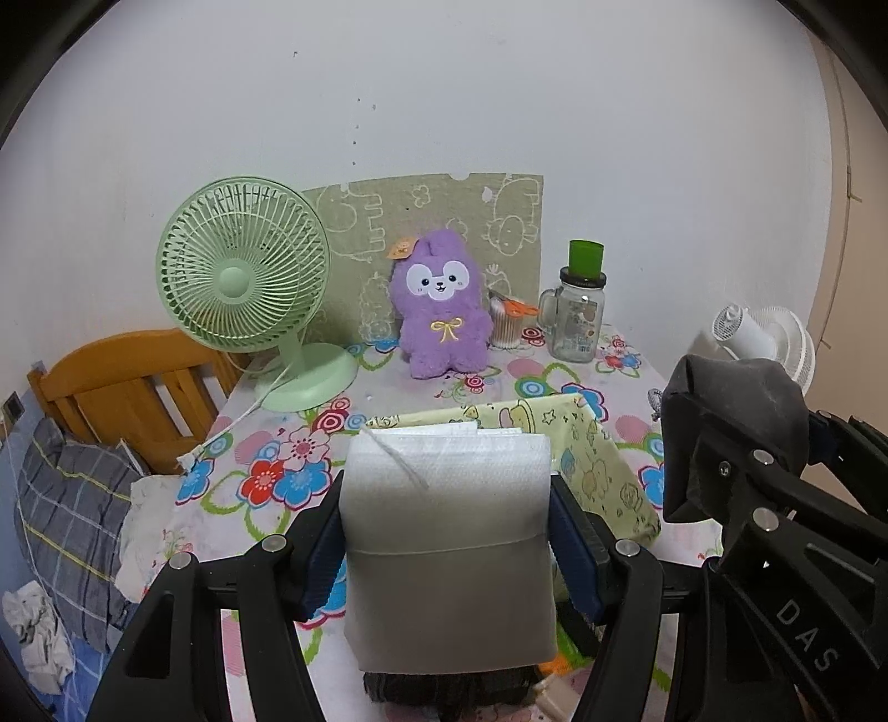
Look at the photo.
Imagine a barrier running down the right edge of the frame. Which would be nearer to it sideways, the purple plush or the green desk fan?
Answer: The purple plush.
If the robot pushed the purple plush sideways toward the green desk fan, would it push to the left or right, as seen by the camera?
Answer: Left.
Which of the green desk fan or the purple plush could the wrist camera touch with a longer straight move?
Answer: The purple plush.
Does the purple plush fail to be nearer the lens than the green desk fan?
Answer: Yes.
